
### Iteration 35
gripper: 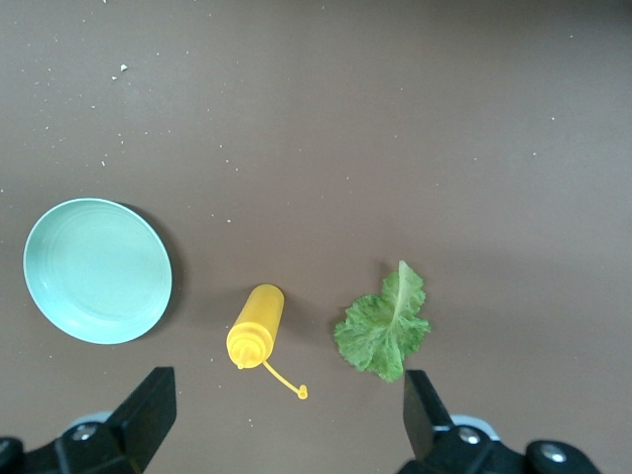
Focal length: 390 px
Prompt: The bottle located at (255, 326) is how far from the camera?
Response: I'd estimate 39.0 centimeters.

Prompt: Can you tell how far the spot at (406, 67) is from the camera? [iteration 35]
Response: That's 46.0 centimeters.


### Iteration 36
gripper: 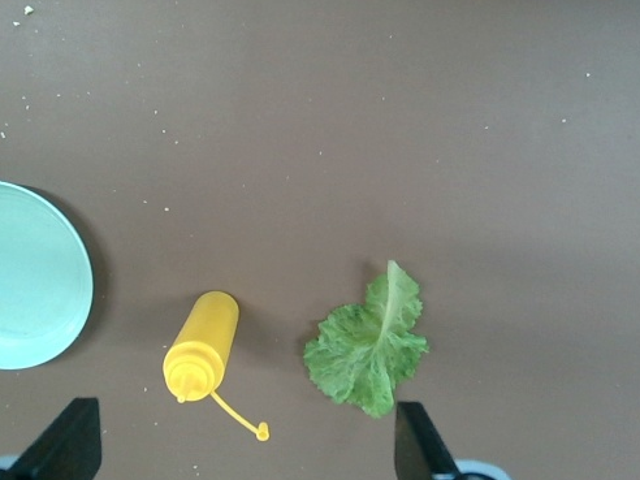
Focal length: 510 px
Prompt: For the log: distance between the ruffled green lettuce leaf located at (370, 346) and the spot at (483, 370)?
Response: That's roughly 12.6 centimeters.

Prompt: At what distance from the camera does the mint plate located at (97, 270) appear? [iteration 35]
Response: It's roughly 52.8 centimeters from the lens.

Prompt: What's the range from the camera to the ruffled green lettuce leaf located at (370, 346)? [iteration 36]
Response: It's 51.0 centimeters away.


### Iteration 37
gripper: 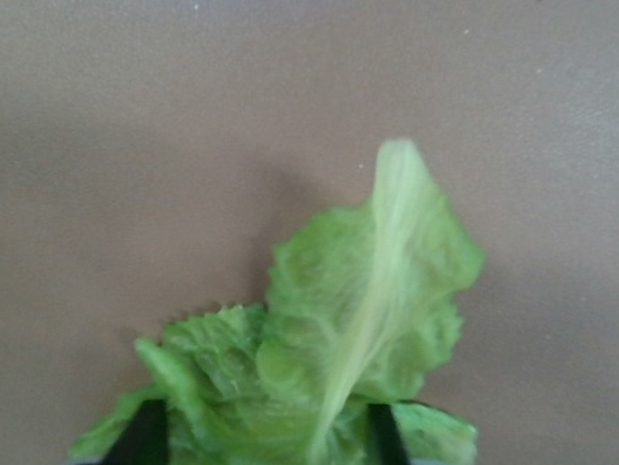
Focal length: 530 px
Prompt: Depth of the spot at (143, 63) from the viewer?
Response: Around 14.4 centimeters.

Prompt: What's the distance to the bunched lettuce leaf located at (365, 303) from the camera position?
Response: Approximately 13.2 centimeters.


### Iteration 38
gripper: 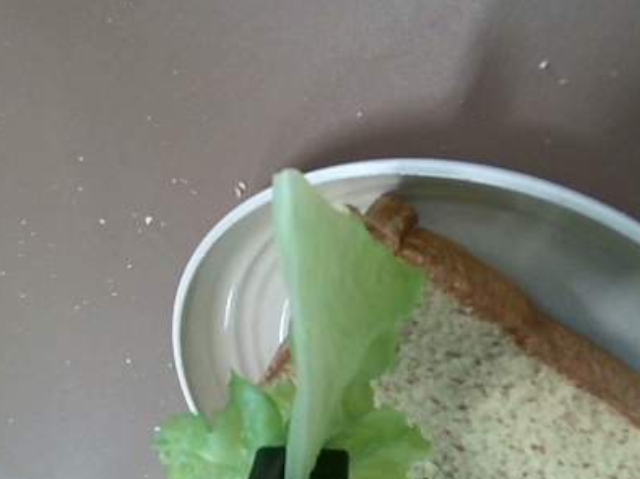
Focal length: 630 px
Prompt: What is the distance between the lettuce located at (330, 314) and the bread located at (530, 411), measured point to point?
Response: approx 7.3 centimeters

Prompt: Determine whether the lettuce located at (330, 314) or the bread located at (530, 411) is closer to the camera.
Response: Closer: the lettuce

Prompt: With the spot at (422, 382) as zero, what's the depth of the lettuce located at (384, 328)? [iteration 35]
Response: That's about 37.4 centimeters.

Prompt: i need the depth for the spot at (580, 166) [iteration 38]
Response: It's roughly 15.6 centimeters from the lens.

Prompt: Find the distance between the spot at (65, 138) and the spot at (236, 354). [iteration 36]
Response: Approximately 27.9 centimeters.

